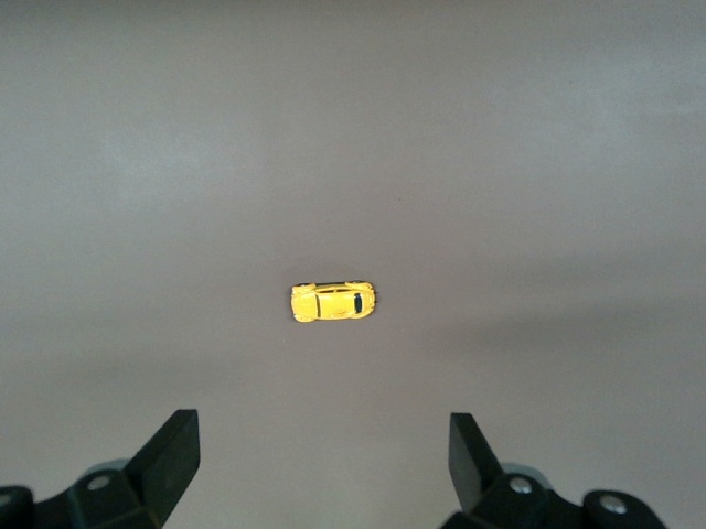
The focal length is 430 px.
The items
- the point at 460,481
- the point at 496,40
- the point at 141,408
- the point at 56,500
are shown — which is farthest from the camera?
the point at 141,408

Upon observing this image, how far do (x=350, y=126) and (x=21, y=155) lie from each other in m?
0.42

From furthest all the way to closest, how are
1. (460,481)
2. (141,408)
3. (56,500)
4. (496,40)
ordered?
(141,408)
(496,40)
(460,481)
(56,500)

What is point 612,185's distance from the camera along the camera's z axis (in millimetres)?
519

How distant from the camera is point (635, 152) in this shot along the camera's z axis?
0.51 metres

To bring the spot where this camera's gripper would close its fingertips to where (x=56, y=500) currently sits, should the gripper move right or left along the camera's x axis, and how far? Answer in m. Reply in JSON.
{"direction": "left", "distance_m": 0.062}

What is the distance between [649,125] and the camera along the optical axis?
0.51 metres

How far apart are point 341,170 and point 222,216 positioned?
16.3cm

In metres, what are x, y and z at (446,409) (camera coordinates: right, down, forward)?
(0.123, 0.195, 0.578)

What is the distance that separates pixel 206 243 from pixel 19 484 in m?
0.46

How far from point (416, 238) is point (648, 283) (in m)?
0.30

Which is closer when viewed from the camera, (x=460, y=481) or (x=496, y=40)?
(x=460, y=481)

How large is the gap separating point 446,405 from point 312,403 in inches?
7.14

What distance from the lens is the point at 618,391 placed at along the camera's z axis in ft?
1.85

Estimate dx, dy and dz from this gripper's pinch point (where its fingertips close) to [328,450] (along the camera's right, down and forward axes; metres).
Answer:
(-0.028, 0.198, 0.431)

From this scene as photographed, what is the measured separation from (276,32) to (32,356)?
0.54m

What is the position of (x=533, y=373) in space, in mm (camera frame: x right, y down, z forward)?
(236, 142, 564)

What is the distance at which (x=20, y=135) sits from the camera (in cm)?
53.2

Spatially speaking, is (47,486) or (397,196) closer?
(397,196)

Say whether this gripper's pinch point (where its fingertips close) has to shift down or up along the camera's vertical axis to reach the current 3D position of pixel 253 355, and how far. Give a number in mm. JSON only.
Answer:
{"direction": "down", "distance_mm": 60}

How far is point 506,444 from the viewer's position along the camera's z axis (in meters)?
0.58

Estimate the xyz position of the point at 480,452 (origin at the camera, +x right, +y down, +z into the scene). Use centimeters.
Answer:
(3.5, 5.2, 11.9)

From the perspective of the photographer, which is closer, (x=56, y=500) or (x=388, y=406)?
(x=56, y=500)

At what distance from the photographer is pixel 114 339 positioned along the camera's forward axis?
1.891 ft

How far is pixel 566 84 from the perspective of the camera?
0.50 m

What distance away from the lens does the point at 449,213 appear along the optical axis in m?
0.53

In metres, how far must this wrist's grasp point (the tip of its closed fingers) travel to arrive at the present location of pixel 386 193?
0.40
